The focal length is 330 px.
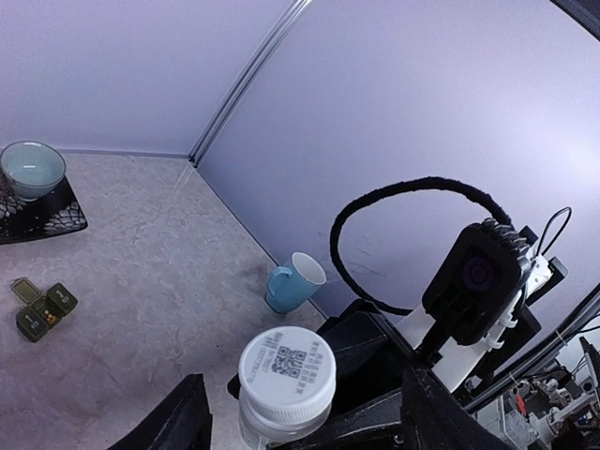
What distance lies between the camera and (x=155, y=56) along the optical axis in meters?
0.612

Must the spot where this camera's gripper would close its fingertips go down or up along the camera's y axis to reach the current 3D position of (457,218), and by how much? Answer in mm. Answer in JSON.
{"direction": "up", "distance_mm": 65}

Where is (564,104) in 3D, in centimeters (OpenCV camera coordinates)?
(55.8, -25.6, 51.1)

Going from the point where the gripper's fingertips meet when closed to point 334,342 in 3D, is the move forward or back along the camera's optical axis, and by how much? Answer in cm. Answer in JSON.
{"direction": "forward", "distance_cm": 4.4}

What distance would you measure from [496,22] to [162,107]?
815 millimetres

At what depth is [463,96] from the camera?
61.9 centimetres

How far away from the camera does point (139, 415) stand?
32.3 centimetres

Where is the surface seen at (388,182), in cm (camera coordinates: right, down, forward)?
(19.7, -9.7, 72.4)

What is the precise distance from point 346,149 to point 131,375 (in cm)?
63.8

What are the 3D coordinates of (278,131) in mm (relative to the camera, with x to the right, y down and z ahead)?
(-58, -245, 844)

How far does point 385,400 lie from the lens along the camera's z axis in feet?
0.377

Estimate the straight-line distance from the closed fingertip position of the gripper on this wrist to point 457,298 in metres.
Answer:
0.080

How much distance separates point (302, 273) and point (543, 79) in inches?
26.06

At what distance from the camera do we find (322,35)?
755 mm

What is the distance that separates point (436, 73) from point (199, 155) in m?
0.701

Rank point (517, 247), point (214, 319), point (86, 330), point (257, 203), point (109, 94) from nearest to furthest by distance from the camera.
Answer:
point (517, 247), point (86, 330), point (214, 319), point (109, 94), point (257, 203)

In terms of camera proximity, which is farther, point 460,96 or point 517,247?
point 460,96

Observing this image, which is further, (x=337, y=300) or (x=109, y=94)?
(x=337, y=300)

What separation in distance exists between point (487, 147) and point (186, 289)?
2.151 ft

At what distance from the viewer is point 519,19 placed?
523mm

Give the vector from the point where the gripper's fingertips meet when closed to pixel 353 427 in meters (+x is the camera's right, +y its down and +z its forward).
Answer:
(0.018, 0.021, 0.008)

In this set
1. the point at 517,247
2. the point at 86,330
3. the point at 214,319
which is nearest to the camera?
the point at 517,247

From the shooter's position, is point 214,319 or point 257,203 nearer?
point 214,319

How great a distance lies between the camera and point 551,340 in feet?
1.823

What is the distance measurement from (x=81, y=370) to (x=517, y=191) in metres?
0.810

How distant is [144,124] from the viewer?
730mm

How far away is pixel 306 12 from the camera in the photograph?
76.6 cm
